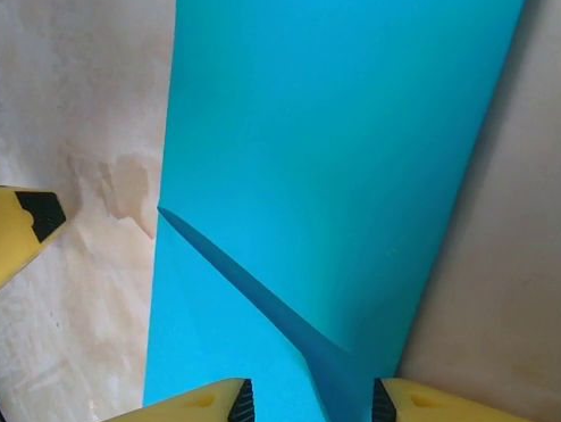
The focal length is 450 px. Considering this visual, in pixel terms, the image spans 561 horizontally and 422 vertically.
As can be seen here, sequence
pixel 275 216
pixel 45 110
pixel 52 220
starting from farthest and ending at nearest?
pixel 45 110 → pixel 52 220 → pixel 275 216

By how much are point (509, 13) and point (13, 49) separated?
255 millimetres

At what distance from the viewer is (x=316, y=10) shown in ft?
0.315

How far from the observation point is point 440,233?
8.1 cm

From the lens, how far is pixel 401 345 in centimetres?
9.0

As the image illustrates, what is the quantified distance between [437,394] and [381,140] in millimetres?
49

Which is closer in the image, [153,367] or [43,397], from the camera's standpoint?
[153,367]

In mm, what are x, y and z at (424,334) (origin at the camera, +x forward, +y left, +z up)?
(86, -29, -25)

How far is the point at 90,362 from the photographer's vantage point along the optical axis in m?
0.226

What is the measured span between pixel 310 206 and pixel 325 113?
0.070 feet

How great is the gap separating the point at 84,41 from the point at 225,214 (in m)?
0.104

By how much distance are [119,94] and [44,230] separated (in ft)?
0.249

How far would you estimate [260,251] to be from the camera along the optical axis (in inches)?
4.69

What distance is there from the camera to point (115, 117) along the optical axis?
0.559ft

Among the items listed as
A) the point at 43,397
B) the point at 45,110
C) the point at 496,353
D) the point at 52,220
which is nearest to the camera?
the point at 496,353

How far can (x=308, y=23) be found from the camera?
0.322ft

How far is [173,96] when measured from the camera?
0.459 feet

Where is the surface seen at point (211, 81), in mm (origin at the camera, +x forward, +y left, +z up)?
(125, 19, 35)

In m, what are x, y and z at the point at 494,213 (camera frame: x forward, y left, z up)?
(0.073, -0.036, 0.000)

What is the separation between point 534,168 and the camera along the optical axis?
2.68 inches

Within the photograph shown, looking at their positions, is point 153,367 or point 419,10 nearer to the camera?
point 419,10

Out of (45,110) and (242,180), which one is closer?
(242,180)

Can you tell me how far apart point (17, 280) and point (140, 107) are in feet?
0.700
